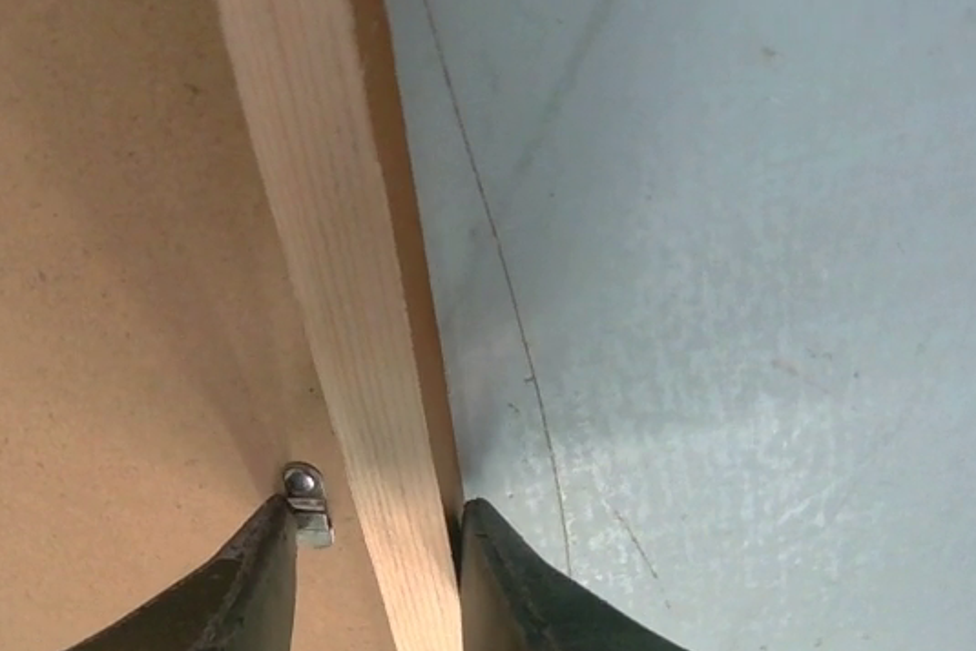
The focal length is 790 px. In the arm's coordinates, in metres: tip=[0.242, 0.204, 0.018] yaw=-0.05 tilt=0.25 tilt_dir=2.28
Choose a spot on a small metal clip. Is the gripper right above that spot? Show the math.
Small metal clip: at (301, 476)
Going straight down, the gripper lands at: (377, 512)
Offset right in the image ≈ -0.015 m
Offset up in the image ≈ 0.006 m
Image right, in the arm's axes = (cos(yaw), sin(yaw)) = (cos(-0.05), sin(-0.05)) = (0.999, -0.050)
Image up, in the arm's axes = (-sin(yaw), cos(yaw)) = (0.050, 0.999)
Move = offset right × image right + offset up × image up = -0.015 × (0.999, -0.050) + 0.006 × (0.050, 0.999) = (-0.015, 0.007) m
Goal = tip + move = (0.242, 0.204) + (-0.015, 0.007) = (0.227, 0.211) m
Length of the move = √((-0.015)² + 0.007²) = 0.017 m
Lined up (within 0.02 m)? 0.017 < 0.02, so yes
